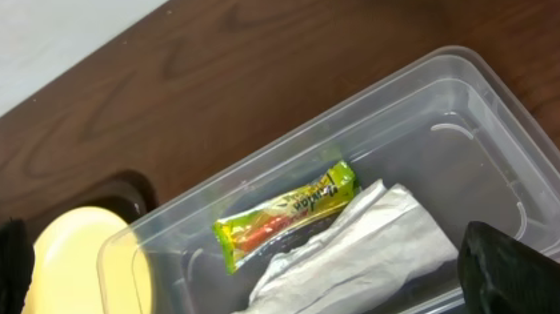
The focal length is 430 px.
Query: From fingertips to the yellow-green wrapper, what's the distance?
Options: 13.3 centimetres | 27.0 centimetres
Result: 27.0 centimetres
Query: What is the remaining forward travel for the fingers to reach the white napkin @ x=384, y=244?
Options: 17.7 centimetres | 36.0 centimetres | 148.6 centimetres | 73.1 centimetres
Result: 17.7 centimetres
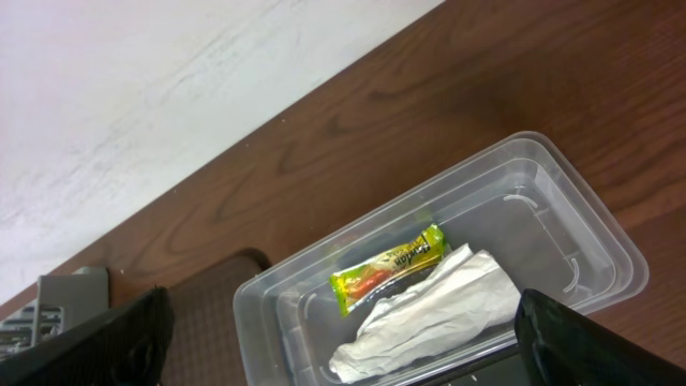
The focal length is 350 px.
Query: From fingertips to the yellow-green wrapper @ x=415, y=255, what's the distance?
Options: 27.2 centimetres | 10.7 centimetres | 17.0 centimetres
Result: 27.2 centimetres
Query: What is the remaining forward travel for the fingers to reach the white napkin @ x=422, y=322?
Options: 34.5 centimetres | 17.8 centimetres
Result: 17.8 centimetres
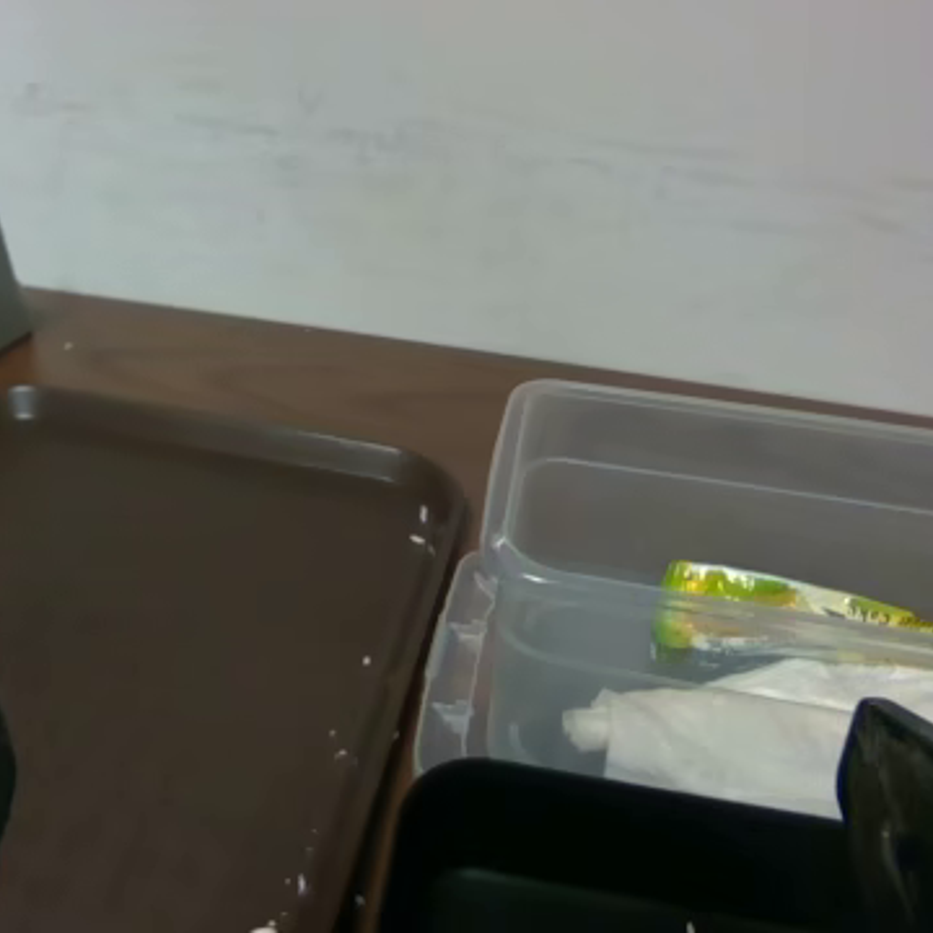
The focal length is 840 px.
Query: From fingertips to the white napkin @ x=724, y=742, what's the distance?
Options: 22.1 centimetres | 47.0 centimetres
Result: 22.1 centimetres
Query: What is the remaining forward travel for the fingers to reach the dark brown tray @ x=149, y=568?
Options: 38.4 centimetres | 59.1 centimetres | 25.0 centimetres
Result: 25.0 centimetres
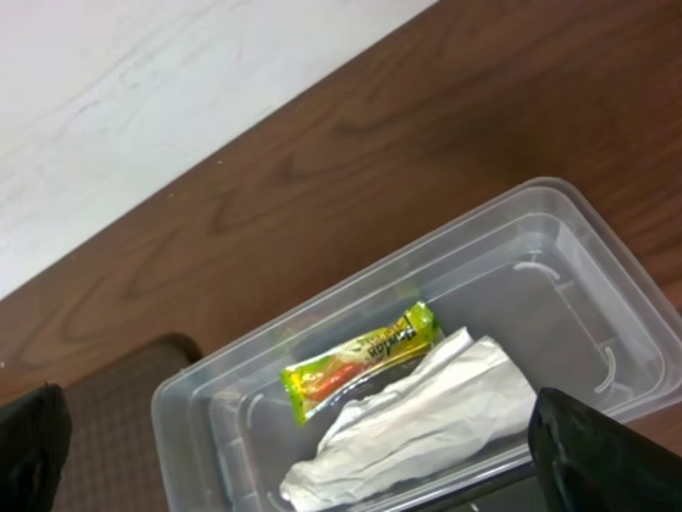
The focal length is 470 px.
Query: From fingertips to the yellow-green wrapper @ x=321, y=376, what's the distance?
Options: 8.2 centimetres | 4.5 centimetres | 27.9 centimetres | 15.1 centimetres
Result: 27.9 centimetres
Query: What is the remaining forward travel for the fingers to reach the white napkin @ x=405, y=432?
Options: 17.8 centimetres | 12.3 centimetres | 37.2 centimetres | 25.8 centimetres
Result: 17.8 centimetres
